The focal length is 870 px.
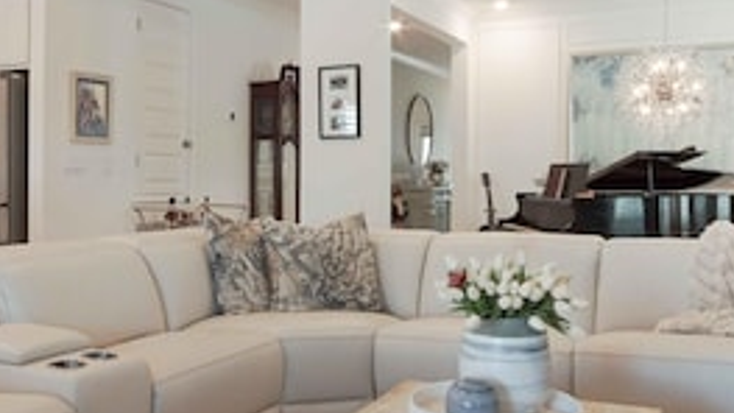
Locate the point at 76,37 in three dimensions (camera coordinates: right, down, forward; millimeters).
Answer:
(-1832, -1065, 5330)

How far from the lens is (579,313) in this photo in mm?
3733

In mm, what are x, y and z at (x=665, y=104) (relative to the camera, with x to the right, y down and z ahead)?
(2477, -867, 7495)

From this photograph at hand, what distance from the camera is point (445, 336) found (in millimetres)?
3395

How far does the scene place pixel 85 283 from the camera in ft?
10.4

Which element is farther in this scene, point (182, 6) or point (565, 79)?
point (565, 79)

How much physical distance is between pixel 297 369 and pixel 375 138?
1988 millimetres

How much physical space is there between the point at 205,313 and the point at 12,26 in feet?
9.07

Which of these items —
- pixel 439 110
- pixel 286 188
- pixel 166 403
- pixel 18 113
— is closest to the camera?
pixel 166 403

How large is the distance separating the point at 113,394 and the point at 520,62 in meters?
6.40

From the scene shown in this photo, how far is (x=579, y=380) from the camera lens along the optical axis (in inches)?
126

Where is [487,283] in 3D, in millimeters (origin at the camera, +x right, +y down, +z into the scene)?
(299, 191, 2271)

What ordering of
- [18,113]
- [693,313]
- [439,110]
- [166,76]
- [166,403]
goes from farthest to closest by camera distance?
[439,110] → [166,76] → [18,113] → [693,313] → [166,403]

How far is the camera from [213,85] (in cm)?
690

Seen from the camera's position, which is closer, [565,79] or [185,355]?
[185,355]

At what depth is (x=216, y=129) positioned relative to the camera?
694 centimetres

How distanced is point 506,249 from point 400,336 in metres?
0.67

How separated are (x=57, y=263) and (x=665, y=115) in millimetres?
5855

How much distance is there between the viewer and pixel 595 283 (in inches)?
148

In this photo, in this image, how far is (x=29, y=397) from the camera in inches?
90.0

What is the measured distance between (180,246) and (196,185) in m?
3.04

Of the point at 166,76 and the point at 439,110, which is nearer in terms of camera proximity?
the point at 166,76

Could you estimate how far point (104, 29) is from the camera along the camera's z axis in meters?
5.57
